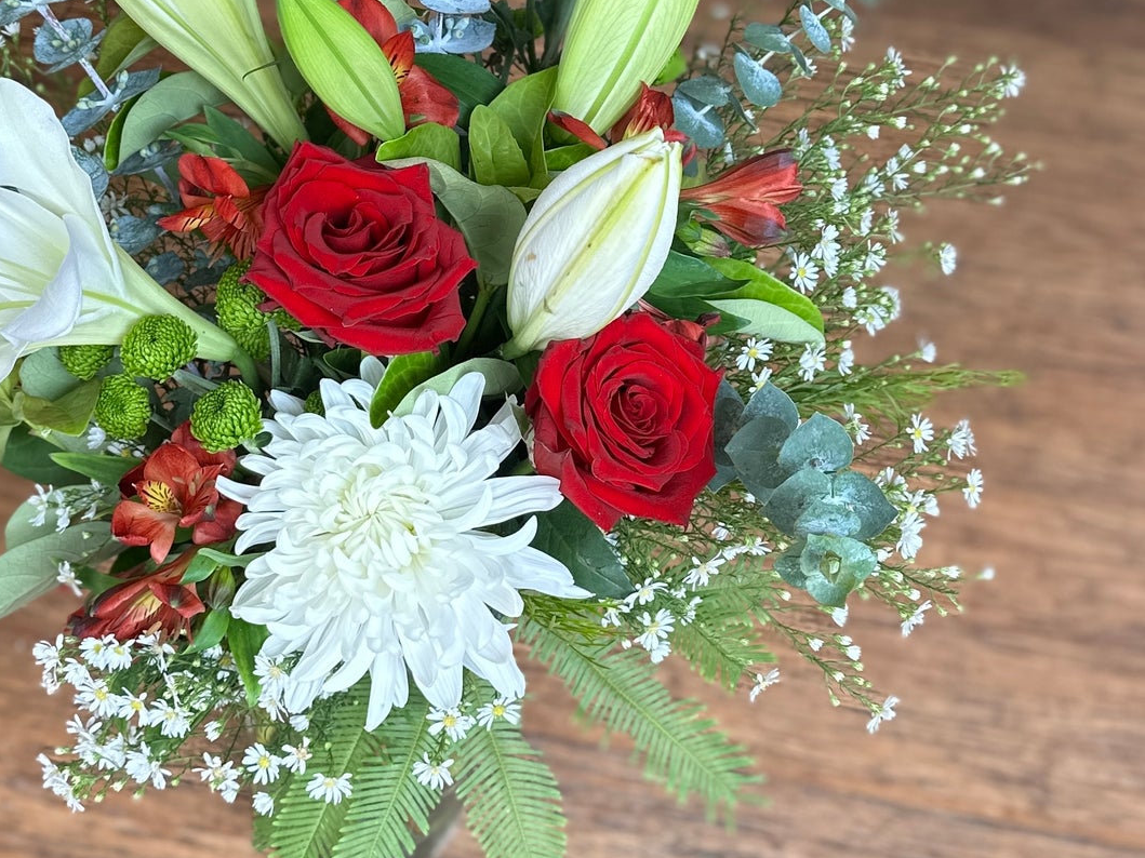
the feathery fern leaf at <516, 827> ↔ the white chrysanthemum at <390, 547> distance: 148 mm
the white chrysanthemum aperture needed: 109 mm
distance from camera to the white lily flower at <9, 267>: 840 mm
